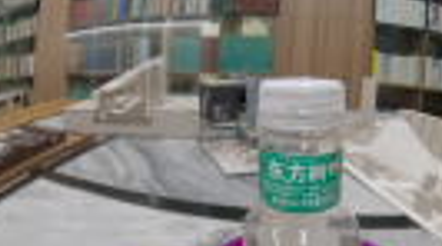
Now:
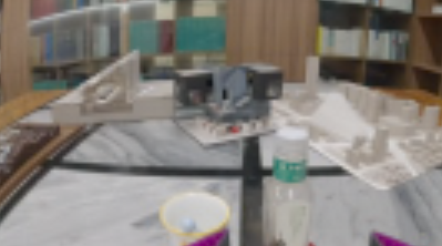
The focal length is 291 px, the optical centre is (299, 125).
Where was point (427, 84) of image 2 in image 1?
out of view
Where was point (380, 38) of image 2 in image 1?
[437, 66]
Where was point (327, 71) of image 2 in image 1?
[381, 101]
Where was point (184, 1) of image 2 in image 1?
[231, 18]
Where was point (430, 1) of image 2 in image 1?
out of view
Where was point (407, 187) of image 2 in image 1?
out of view
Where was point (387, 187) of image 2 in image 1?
out of view
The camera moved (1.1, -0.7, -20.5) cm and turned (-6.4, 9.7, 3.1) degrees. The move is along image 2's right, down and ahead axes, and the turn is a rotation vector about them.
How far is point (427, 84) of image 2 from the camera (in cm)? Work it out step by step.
In image 1: out of view, so can't triangulate
Estimated depth ≈ 270.6 cm
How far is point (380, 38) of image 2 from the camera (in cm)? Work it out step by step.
In image 1: (437, 66)
Lens distortion: too large to triangulate
Estimated depth ≈ 255.8 cm
